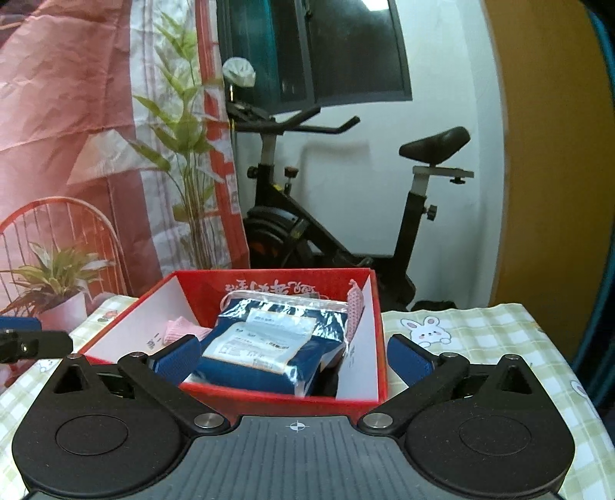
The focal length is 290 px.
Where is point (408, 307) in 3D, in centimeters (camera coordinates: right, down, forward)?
(49.6, 16.9, 118.1)

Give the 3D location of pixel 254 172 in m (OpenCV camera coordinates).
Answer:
(-0.165, -0.389, 1.105)

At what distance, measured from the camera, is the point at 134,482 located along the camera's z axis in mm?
32

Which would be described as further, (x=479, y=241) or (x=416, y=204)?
(x=479, y=241)

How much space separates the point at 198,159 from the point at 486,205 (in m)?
1.006

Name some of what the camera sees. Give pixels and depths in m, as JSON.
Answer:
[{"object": "red box", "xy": [379, 327], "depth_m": 0.252}, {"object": "white label", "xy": [269, 346], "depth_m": 0.294}, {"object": "exercise bike", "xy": [313, 224], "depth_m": 1.071}, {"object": "potted plant", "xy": [54, 285], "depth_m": 0.498}]

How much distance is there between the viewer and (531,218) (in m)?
0.432

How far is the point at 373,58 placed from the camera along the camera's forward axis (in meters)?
1.038

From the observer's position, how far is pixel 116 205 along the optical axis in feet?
2.078

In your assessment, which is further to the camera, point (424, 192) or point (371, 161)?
point (371, 161)

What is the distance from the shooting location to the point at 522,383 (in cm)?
6.0

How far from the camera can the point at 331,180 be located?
1248mm

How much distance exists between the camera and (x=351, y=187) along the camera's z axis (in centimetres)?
121.4

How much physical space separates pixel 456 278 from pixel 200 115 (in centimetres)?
120.3

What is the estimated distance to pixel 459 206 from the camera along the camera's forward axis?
1.013 m

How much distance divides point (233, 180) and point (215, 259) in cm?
29.8

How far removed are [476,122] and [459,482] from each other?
122.3cm

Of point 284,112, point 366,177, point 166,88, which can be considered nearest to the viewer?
point 166,88
